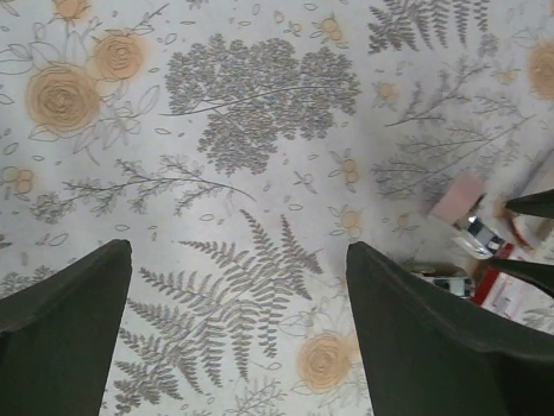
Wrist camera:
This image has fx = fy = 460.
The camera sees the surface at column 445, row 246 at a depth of 13.8 in.
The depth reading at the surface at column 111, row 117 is 10.4 in.
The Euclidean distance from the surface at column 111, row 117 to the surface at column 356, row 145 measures 6.4 in.
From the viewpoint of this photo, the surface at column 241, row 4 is 11.4 in away.
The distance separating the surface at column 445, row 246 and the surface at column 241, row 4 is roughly 8.9 in.
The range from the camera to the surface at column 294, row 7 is 11.9 in.
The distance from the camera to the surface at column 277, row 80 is 11.8 in.
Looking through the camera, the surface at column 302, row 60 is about 12.0 in away.
